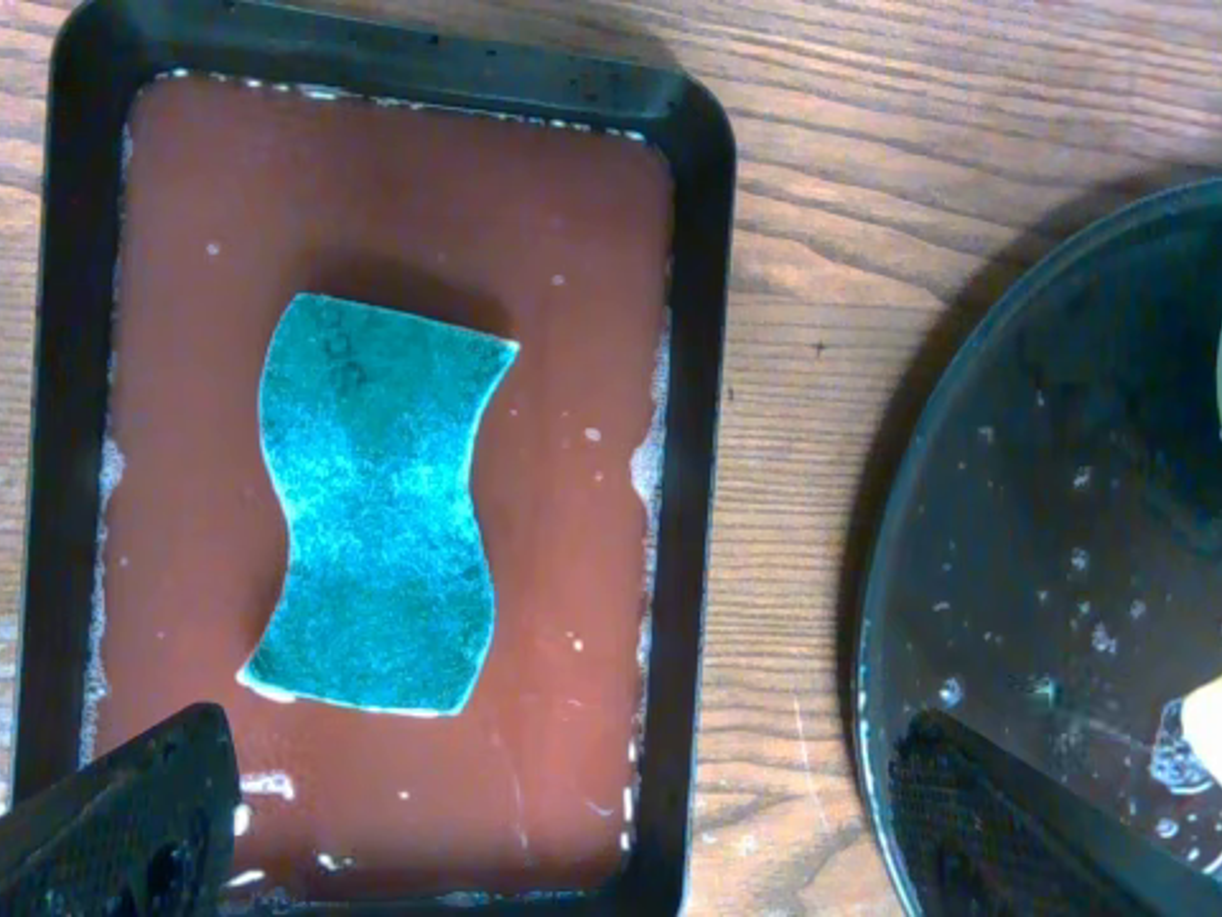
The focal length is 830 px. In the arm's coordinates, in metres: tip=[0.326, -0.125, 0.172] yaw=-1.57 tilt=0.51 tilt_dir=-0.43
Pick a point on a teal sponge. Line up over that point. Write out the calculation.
Teal sponge: at (378, 503)
Going straight down, the gripper lands at: (442, 574)
Error right in the image ≈ -0.019 m
Error up in the image ≈ 0.021 m
Image right, in the arm's axes = (cos(yaw), sin(yaw)) = (cos(-1.57), sin(-1.57)) = (0.001, -1.000)
Image up, in the arm's axes = (-sin(yaw), cos(yaw)) = (1.000, 0.001)
Move = error right × image right + error up × image up = -0.019 × (0.001, -1.000) + 0.021 × (1.000, 0.001) = (0.021, 0.019) m
Goal = tip + move = (0.326, -0.125) + (0.021, 0.019) = (0.347, -0.106) m
Length of the move = √(0.021² + 0.019²) = 0.028 m
Lined up to begin with (within 0.02 m)? 0.028 ≥ 0.02, so no
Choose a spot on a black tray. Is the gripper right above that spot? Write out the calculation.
Black tray: at (1019, 510)
Going straight down, the gripper lands at: (442, 574)
Error right in the image ≈ 0.217 m
Error up in the image ≈ 0.017 m
Image right, in the arm's axes = (cos(yaw), sin(yaw)) = (cos(-1.57), sin(-1.57)) = (0.001, -1.000)
Image up, in the arm's axes = (-sin(yaw), cos(yaw)) = (1.000, 0.001)
Move = error right × image right + error up × image up = 0.217 × (0.001, -1.000) + 0.017 × (1.000, 0.001) = (0.017, -0.217) m
Goal = tip + move = (0.326, -0.125) + (0.017, -0.217) = (0.343, -0.342) m
Length of the move = √(0.017² + (-0.217)²) = 0.218 m
Lined up (within 0.02 m)? 0.218 ≥ 0.02, so no
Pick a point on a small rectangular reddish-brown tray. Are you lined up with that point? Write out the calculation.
Small rectangular reddish-brown tray: at (179, 230)
Going straight down, the gripper lands at: (442, 574)
Error right in the image ≈ -0.078 m
Error up in the image ≈ 0.102 m
Image right, in the arm's axes = (cos(yaw), sin(yaw)) = (cos(-1.57), sin(-1.57)) = (0.001, -1.000)
Image up, in the arm's axes = (-sin(yaw), cos(yaw)) = (1.000, 0.001)
Move = error right × image right + error up × image up = -0.078 × (0.001, -1.000) + 0.102 × (1.000, 0.001) = (0.102, 0.078) m
Goal = tip + move = (0.326, -0.125) + (0.102, 0.078) = (0.428, -0.047) m
Length of the move = √(0.102² + 0.078²) = 0.128 m
Lined up (within 0.02 m)? 0.128 ≥ 0.02, so no
